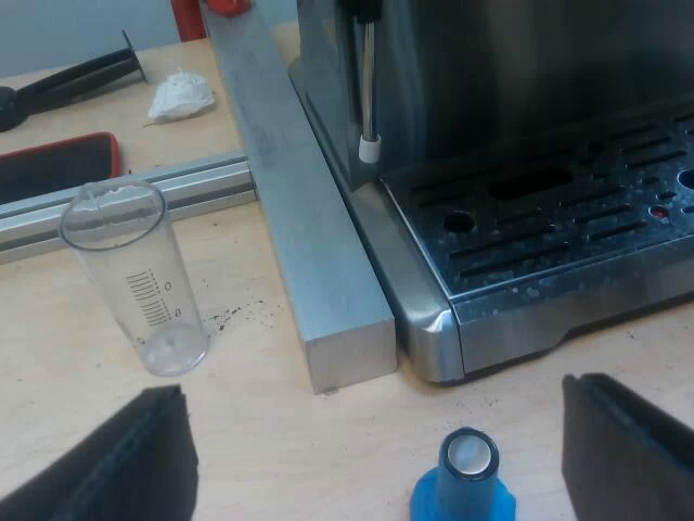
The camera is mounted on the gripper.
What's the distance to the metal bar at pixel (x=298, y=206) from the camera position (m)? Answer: ~0.418 metres
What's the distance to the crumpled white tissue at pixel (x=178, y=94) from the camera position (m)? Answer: ~0.568 metres
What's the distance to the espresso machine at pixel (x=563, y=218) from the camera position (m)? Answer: ~0.386 metres
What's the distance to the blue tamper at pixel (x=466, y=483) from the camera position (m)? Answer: ~0.271 metres
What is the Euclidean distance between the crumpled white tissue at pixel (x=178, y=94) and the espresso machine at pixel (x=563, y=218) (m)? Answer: ~0.351 metres
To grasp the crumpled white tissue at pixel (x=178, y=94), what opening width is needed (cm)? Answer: ~5.4 centimetres
